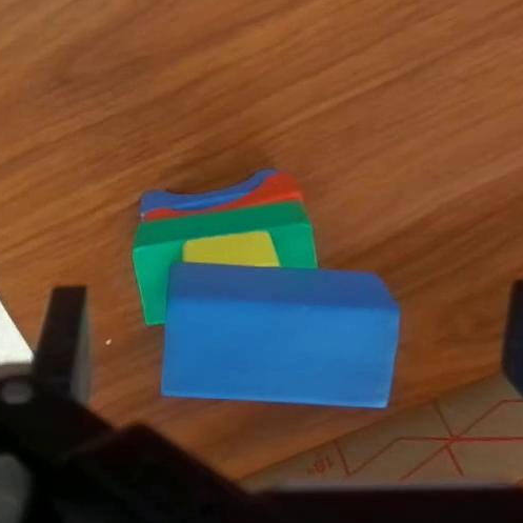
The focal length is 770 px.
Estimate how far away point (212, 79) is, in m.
0.334
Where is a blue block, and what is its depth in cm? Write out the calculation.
Position in the image: (280, 333)
Edge pixels: (165, 328), (397, 341)
Size in the image = √((397 − 165)² + (341 − 328)²) = 232 px
True size ≈ 5.9 cm
Distance = focal length × true size ÷ size in the image = 770 × 5.9 ÷ 232 = 19.6 cm
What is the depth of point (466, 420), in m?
0.370
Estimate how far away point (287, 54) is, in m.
0.330
